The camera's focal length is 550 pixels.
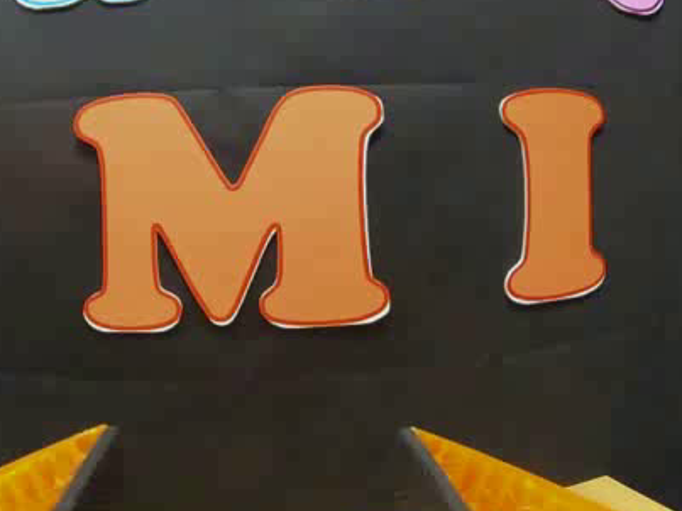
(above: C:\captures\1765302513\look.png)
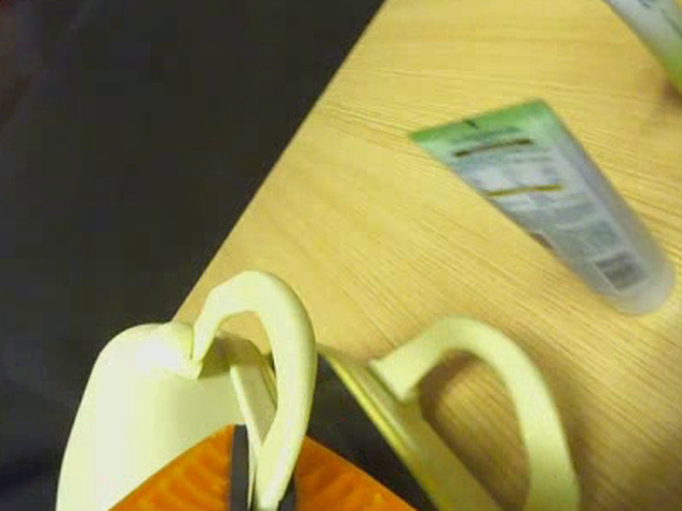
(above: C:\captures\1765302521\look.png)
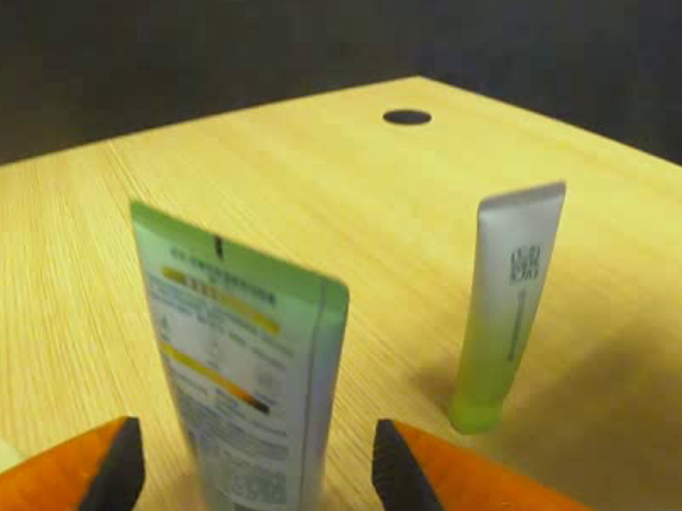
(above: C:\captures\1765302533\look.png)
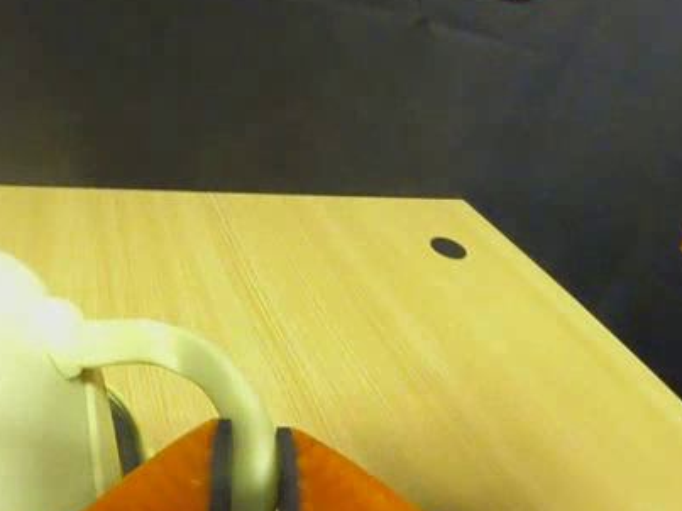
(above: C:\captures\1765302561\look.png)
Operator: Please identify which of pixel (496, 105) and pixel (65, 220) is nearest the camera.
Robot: Pixel (65, 220)
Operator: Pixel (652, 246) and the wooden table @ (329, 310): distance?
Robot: 54.0 centimetres
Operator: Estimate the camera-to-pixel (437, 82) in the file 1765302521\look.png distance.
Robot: 47.5 centimetres
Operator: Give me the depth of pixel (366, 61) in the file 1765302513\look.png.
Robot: 64.5 centimetres
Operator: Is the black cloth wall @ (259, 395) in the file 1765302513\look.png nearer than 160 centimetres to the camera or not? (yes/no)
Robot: Yes
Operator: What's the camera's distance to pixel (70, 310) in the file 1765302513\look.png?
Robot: 61.2 centimetres
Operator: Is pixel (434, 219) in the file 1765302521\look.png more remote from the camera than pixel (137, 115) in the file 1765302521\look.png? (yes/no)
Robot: No
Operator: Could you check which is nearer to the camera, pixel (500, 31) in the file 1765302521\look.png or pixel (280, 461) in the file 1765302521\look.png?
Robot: Pixel (280, 461) in the file 1765302521\look.png
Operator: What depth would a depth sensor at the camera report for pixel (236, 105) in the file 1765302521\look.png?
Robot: 59.8 centimetres
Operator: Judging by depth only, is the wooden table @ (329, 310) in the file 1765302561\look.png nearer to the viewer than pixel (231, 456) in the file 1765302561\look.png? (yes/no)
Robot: No
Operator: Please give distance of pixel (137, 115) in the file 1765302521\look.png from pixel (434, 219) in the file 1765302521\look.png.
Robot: 36.2 centimetres
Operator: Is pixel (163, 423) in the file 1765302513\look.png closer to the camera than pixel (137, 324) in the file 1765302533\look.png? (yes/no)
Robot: No
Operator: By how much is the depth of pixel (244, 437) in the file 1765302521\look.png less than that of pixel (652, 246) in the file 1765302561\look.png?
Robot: 62.6 centimetres
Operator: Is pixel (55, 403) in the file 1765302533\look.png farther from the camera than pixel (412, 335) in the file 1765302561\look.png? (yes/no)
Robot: No
